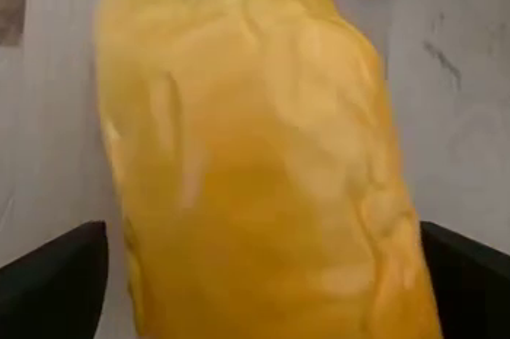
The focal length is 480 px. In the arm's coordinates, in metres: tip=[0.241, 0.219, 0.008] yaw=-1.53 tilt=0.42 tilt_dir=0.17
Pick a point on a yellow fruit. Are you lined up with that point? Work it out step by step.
Yellow fruit: at (265, 170)
Going straight down, the gripper lands at: (254, 238)
Offset right in the picture ~ 0.001 m
Offset up in the picture ~ 0.015 m
Picture right, in the arm's axes = (cos(yaw), sin(yaw)) = (cos(-1.53), sin(-1.53)) = (0.041, -0.999)
Picture up, in the arm's axes = (-sin(yaw), cos(yaw)) = (0.999, 0.041)
Move = offset right * picture right + offset up * picture up = 0.001 * (0.041, -0.999) + 0.015 * (0.999, 0.041) = (0.015, 0.000) m
New position = tip + move = (0.241, 0.219) + (0.015, 0.000) = (0.256, 0.219) m
Length of the move = sqrt(0.015**2 + 0.000**2) = 0.015 m
Lined up (within 0.02 m)? 0.015 < 0.02, so yes
